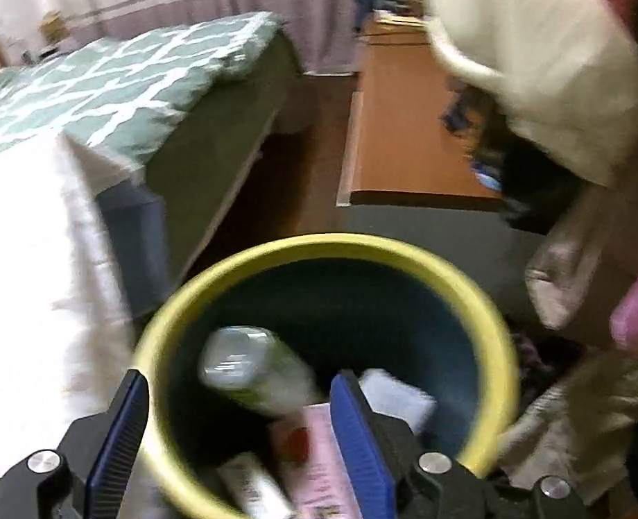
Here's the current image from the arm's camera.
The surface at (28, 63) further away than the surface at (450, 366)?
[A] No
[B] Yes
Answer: B
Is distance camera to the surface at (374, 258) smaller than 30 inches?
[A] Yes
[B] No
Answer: A
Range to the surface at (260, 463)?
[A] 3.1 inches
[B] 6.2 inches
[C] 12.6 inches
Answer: C
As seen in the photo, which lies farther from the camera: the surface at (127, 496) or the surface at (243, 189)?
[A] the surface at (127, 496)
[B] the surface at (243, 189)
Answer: B
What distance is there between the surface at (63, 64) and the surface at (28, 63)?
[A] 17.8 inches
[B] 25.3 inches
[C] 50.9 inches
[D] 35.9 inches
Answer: C
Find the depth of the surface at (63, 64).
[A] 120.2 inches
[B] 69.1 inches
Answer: B
